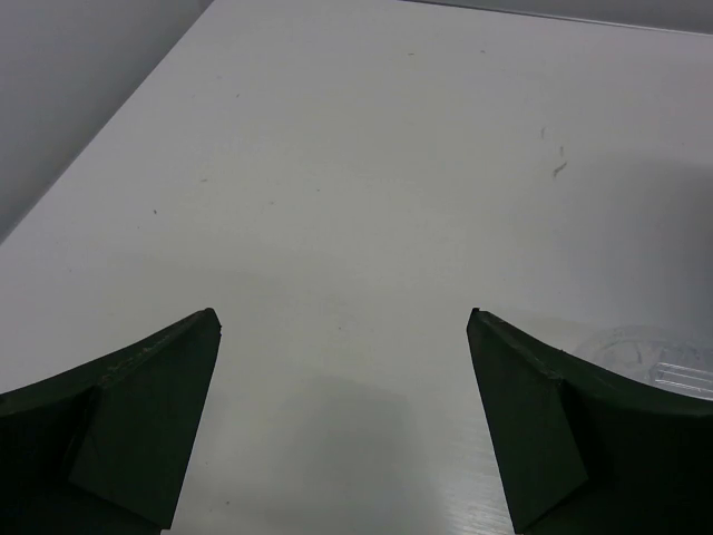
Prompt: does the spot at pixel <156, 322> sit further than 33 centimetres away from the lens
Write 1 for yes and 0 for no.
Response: 0

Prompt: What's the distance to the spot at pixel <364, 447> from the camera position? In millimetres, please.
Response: Approx. 210 millimetres

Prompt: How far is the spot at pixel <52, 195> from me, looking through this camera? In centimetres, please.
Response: Approx. 30.8 centimetres

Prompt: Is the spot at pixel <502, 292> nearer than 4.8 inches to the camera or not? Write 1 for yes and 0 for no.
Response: 0

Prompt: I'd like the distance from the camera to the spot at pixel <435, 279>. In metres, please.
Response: Approx. 0.264 metres

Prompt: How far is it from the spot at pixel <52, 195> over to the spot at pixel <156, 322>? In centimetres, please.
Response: Approx. 14.4 centimetres

